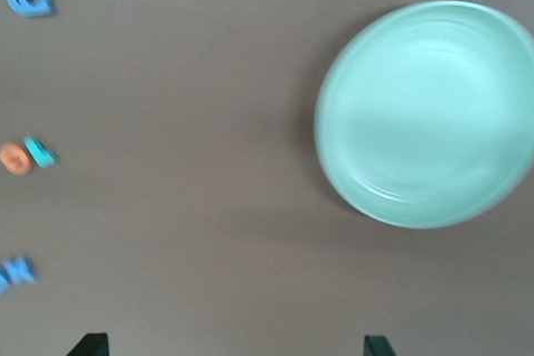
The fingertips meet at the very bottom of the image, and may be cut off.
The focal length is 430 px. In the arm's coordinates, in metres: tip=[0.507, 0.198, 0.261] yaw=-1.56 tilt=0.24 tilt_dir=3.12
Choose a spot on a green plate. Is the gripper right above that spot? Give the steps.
Green plate: at (434, 108)
Going straight down, the gripper lands at: (256, 154)
Offset right in the image ≈ 0.160 m
Offset up in the image ≈ 0.044 m
Image right, in the arm's axes = (cos(yaw), sin(yaw)) = (cos(-1.56), sin(-1.56)) = (0.011, -1.000)
Image up, in the arm's axes = (-sin(yaw), cos(yaw)) = (1.000, 0.011)
Move = offset right * image right + offset up * image up = 0.160 * (0.011, -1.000) + 0.044 * (1.000, 0.011) = (0.046, -0.160) m
Goal = tip + move = (0.507, 0.198) + (0.046, -0.160) = (0.553, 0.038) m
Length of the move = sqrt(0.046^2 + (-0.160)^2) = 0.166 m
Lined up (within 0.02 m)? 0.166 >= 0.02, so no
